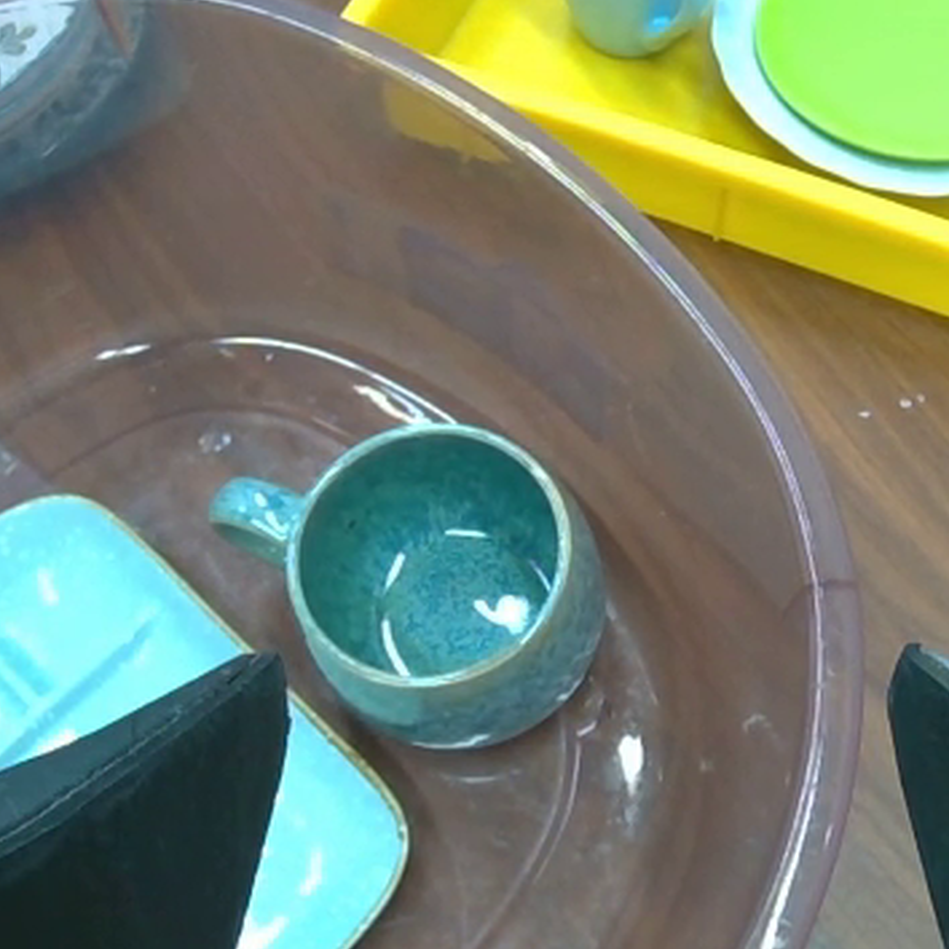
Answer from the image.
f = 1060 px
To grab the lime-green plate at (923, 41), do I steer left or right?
Right.
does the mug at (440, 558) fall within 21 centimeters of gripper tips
Nope.
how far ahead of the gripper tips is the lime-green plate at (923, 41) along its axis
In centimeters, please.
40.7 centimeters.
